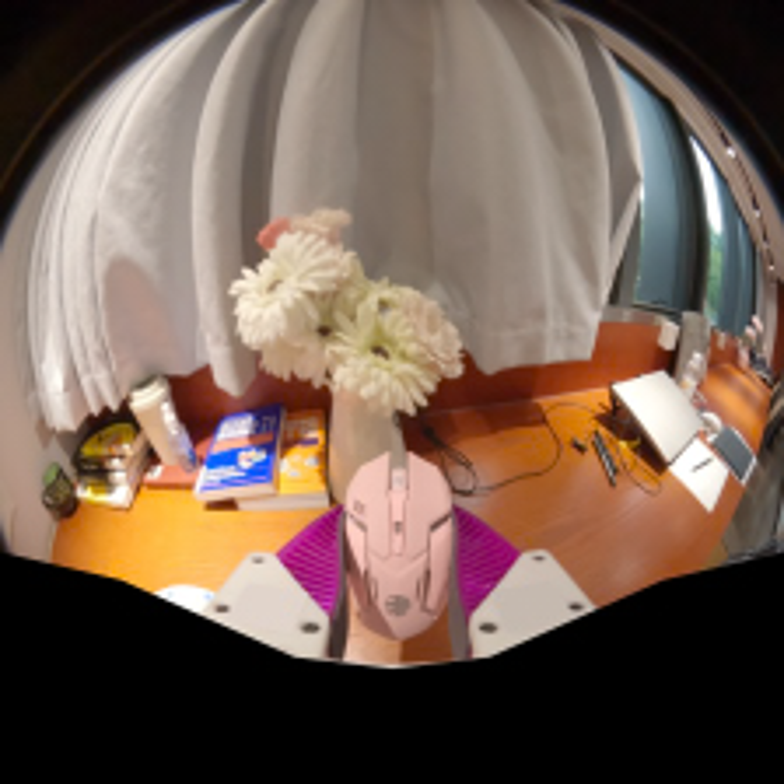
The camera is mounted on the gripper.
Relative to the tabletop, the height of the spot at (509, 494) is 0.0 centimetres.
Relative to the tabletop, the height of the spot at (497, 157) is 48.6 centimetres.
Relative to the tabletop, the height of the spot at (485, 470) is 0.0 centimetres.
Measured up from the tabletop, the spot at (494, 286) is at 29.8 centimetres.
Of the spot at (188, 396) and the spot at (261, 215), the spot at (188, 396) is lower.
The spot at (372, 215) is 39.3 centimetres above the tabletop.
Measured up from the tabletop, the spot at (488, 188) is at 43.6 centimetres.
